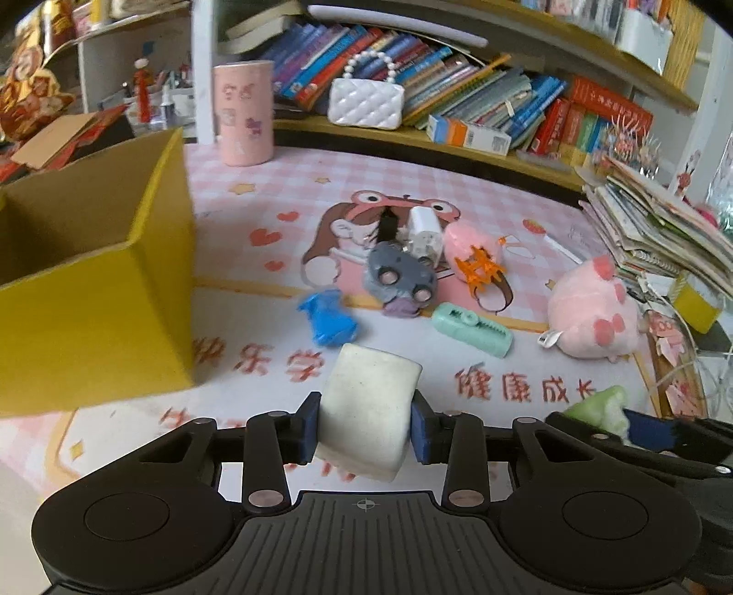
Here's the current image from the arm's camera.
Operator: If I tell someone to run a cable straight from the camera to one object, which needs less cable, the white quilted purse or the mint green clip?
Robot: the mint green clip
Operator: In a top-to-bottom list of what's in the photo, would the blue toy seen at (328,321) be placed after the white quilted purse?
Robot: yes
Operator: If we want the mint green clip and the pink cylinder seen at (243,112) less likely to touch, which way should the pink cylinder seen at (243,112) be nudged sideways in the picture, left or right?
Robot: left
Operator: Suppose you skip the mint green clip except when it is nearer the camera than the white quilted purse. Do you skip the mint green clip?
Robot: no
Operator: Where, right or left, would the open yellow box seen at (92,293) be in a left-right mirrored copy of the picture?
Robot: right
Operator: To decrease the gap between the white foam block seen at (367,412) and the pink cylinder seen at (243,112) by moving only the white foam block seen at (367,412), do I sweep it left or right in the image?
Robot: left
